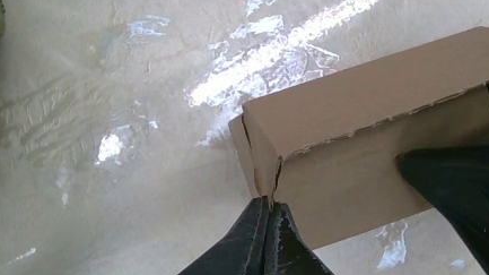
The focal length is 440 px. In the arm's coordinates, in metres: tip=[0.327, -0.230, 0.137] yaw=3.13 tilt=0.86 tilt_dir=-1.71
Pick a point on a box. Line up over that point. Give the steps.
Box: at (317, 143)
Where the gripper would land: (248, 178)
Gap right in the picture ≈ 0.011 m
Gap up in the picture ≈ 0.022 m
Picture right, in the arm's axes = (cos(yaw), sin(yaw)) = (cos(3.13), sin(3.13)) = (-1.000, 0.012)
Picture up, in the arm's axes = (-sin(yaw), cos(yaw)) = (-0.012, -1.000)
Move = gap right × picture right + gap up × picture up = 0.011 × (-1.000, 0.012) + 0.022 × (-0.012, -1.000) = (-0.011, -0.022) m
New position = tip + move = (0.327, -0.230) + (-0.011, -0.022) = (0.316, -0.252) m
Distance to move = √((-0.011)² + (-0.022)²) = 0.025 m
Lined up before moving (within 0.02 m)? 0.025 ≥ 0.02, so no
